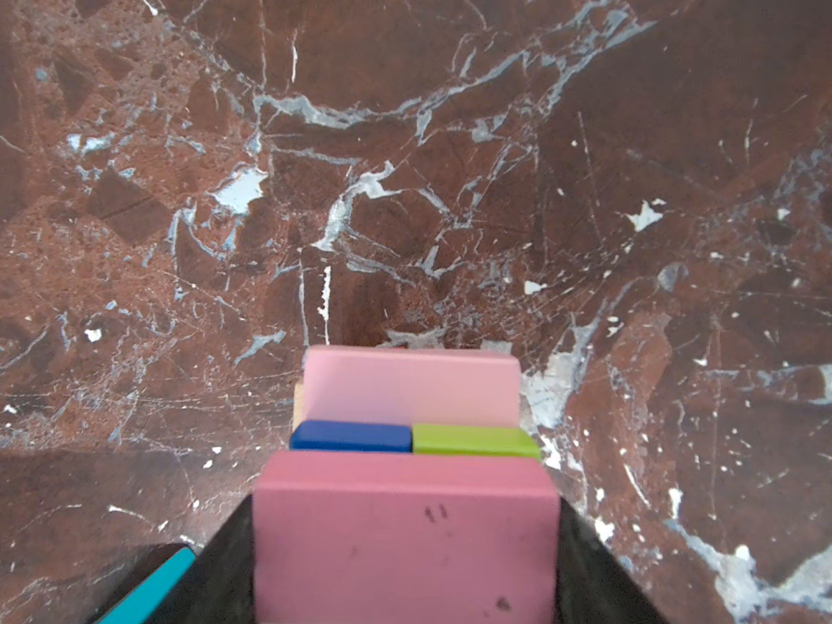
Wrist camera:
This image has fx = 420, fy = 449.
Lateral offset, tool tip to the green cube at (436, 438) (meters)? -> Around 0.010 m right.
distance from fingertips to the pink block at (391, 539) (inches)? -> 0.4 in in a straight line.
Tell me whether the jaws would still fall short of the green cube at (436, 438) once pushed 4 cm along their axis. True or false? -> false
